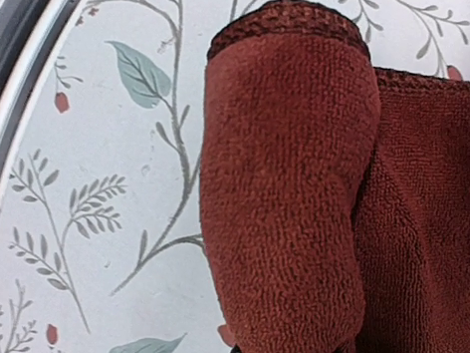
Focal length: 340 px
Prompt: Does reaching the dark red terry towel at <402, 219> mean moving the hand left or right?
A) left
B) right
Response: B)

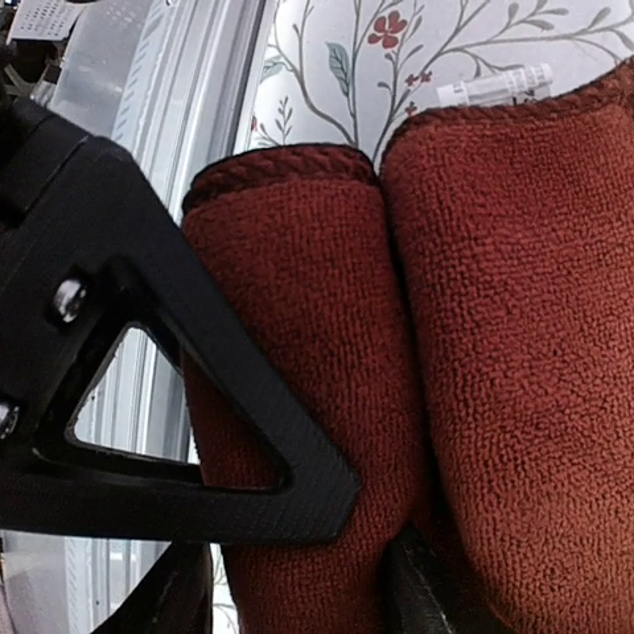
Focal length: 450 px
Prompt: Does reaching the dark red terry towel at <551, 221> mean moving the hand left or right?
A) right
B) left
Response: A)

